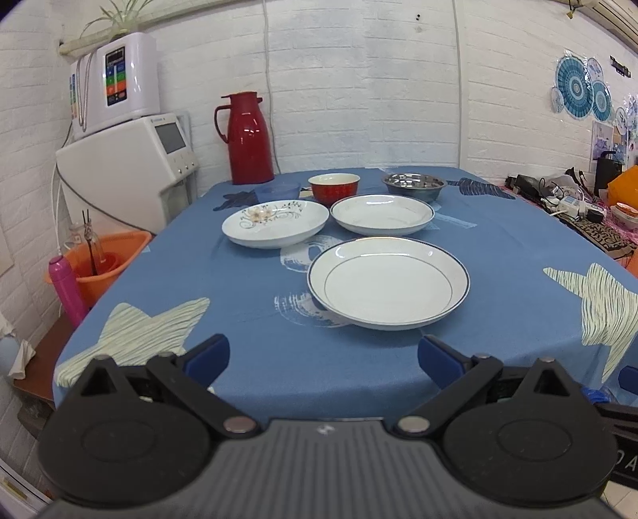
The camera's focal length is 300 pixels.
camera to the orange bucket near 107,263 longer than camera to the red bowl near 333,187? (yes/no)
yes
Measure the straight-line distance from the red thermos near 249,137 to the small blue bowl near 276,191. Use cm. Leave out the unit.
22.2
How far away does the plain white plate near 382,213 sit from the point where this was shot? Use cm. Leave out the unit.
54.1
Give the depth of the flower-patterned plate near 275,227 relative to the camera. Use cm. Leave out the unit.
52.3
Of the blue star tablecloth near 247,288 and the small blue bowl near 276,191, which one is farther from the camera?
small blue bowl
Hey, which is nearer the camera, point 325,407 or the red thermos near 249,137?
point 325,407
